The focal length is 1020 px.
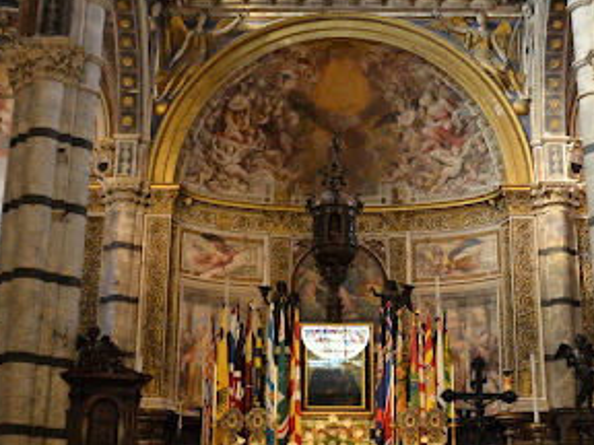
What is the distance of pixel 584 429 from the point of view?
53.7 feet

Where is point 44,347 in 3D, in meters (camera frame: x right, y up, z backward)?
(-3.25, -1.61, -13.38)

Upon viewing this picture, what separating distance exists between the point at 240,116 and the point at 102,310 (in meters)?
5.24

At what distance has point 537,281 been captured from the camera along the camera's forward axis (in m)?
20.4

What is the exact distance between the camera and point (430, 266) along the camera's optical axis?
2190 centimetres

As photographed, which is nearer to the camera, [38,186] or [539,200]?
[38,186]

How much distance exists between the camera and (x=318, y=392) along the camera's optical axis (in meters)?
19.2

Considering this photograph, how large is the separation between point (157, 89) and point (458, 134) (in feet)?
21.4

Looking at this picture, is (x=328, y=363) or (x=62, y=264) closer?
(x=62, y=264)

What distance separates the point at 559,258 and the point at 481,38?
5.03 m

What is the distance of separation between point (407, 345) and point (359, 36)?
7122mm

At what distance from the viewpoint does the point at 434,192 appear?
22291 mm

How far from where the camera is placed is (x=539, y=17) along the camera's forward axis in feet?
64.4

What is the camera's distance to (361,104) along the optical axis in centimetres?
2263

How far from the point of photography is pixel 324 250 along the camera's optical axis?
1843 centimetres

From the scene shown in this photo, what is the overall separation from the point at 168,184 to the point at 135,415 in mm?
8144

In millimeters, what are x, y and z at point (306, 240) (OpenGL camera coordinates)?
(209, -381, -22322)

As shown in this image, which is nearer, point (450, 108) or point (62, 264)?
point (62, 264)

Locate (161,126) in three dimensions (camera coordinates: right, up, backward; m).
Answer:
(-2.78, 1.98, -21.24)

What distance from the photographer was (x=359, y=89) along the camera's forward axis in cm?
2256

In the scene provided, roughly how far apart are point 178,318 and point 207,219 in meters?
2.30
